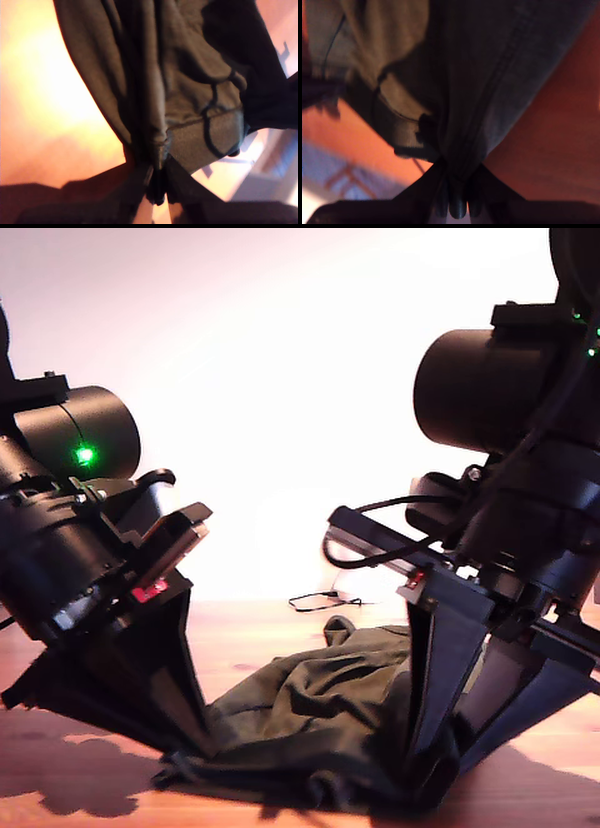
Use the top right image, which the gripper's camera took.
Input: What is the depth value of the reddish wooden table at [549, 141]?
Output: Seen from the camera, the reddish wooden table at [549, 141] lies at a depth of 10.7 cm.
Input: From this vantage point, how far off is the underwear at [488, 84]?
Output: The range from the camera to the underwear at [488, 84] is 10.8 cm.
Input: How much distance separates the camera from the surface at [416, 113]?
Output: The distance from the camera to the surface at [416, 113] is 14.3 cm.
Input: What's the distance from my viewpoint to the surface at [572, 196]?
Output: The camera is separated from the surface at [572, 196] by 11.2 cm.
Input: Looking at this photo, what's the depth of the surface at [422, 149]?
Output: From the lens, the surface at [422, 149] is about 15.2 cm away.
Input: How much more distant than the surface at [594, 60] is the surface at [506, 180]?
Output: Along the viewing axis, the surface at [506, 180] lies beyond the surface at [594, 60] by 4.1 cm.
